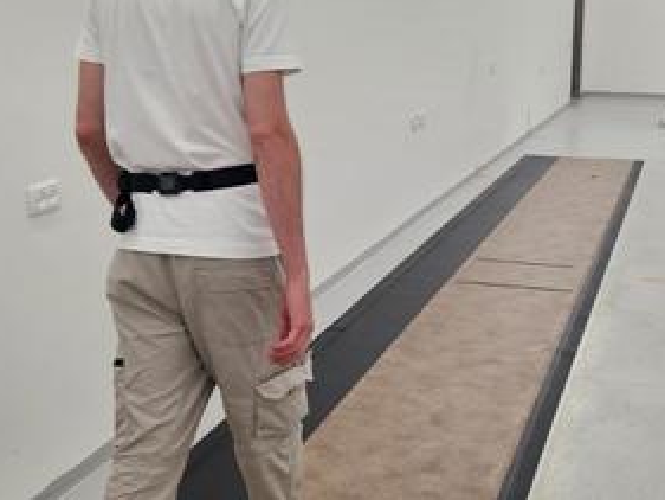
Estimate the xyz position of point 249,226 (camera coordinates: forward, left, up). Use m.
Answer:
(1.85, 0.15, 0.04)

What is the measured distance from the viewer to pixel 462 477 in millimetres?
2914

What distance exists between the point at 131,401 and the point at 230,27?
706 mm

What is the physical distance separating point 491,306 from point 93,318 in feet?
6.84

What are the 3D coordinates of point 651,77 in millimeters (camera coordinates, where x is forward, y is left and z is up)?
(13886, -4446, 2407)

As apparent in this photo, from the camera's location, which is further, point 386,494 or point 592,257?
point 592,257

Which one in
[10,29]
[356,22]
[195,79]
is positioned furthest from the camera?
[356,22]

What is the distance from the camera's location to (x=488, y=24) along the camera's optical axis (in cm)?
775

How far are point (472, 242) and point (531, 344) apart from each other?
5.63 ft

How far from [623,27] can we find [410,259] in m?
9.86

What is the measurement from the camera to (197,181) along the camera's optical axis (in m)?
1.81

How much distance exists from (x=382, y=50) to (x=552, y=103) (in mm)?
6808

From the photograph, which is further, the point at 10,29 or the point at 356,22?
the point at 356,22

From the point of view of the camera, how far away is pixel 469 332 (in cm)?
413

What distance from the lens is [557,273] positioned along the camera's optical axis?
16.5 feet

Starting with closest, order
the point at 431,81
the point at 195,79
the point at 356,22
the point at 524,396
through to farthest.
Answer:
the point at 195,79
the point at 524,396
the point at 356,22
the point at 431,81

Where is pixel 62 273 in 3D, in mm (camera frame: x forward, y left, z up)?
(2763, 723, -60)

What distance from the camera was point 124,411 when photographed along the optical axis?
1.91m

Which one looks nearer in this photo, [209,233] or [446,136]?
[209,233]

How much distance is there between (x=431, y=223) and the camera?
609cm

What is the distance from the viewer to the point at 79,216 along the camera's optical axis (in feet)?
9.19

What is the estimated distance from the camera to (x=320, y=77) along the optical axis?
431 cm

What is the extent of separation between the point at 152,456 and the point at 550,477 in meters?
1.42
